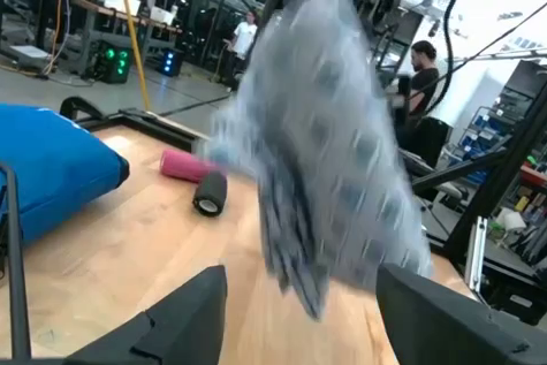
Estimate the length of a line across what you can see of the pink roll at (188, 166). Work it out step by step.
Real span ≈ 8.1 cm
Opposite edges: (160, 160), (209, 172)
Span in the image = √((209 - 160)² + (172 - 160)²) = 50 px
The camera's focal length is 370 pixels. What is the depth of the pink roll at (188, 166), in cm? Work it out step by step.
Depth = focal length × real span / span in the image = 370 × 8.1 / 50 = 59.9 cm
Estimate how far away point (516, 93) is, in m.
4.286
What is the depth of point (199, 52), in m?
5.336
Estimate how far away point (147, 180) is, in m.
0.568
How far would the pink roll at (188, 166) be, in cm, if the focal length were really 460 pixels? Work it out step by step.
Depth = focal length × real span / span in the image = 460 × 8.1 / 50 = 74.5 cm
